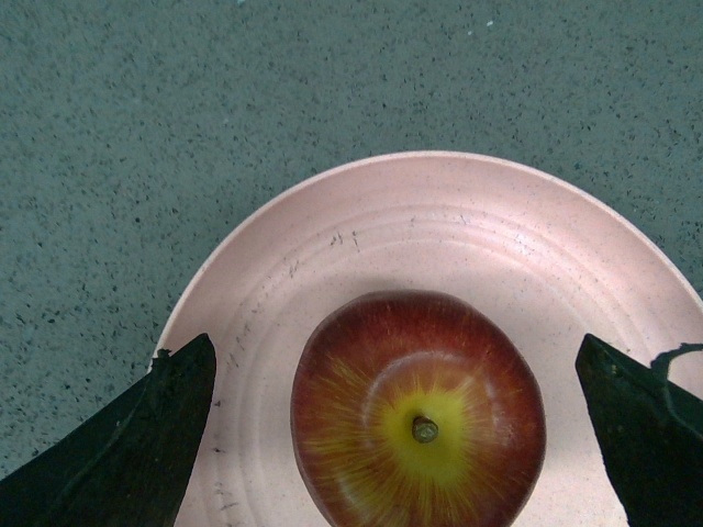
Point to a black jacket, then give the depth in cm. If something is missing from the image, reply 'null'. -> null
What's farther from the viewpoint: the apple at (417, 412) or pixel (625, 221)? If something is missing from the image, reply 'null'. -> Probably pixel (625, 221).
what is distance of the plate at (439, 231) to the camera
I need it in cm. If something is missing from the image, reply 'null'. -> Somewhere near 19.5 cm.
